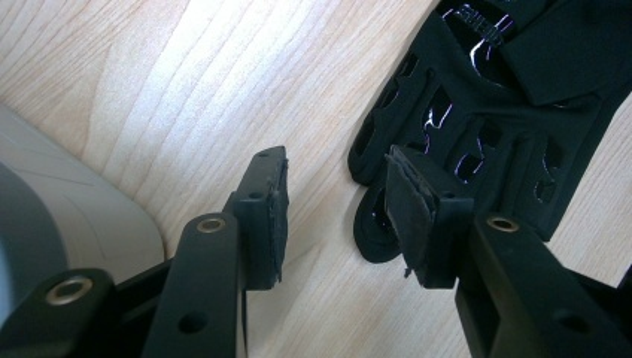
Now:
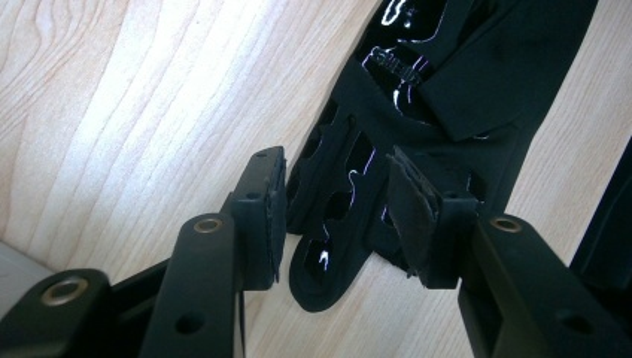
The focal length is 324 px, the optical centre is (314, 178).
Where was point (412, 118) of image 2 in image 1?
[489, 80]
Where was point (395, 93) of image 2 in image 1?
[473, 53]
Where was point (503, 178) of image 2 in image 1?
[580, 147]
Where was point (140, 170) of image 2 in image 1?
[213, 107]
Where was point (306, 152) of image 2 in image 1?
[381, 102]
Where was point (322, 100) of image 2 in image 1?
[397, 55]
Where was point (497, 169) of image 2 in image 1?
[575, 137]
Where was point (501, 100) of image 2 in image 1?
[587, 68]
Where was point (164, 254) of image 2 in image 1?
[230, 191]
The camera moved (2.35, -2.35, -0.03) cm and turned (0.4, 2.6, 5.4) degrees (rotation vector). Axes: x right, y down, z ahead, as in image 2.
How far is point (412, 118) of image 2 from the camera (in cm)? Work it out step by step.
Match in image 1: (489, 80)
Lens distortion: small
Corrected for the turn = (489, 80) rotated by (-0.4, -2.6, -5.4) degrees = (461, 70)
Disparity in x = 461 - 412 = 49 px
Pixels from centre = 461 - 314 = 147 px
Depth = (focal length × move right - pixels from centre × move ahead) / disparity = (324 × 2.35 - 147 × (-0.03)) / 49 = (761.4 - (-4.41)) / 49 = 765.81 / 49 = 15.6 cm
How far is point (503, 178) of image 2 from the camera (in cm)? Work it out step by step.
Match in image 1: (580, 147)
Lens distortion: small
Corrected for the turn = (580, 147) rotated by (-0.4, -2.6, -5.4) degrees = (552, 127)
Disparity in y = 127 - 178 = -51 px
Pixels from centre = 127 - 178 = -51 px
Depth = (focal length × move down - pixels from centre × move ahead) / disparity = (324 × (-2.35) - (-51) × (-0.03)) / (-51) = (-761.4 - 1.53) / (-51) = -762.93 / (-51) = 15.0 cm
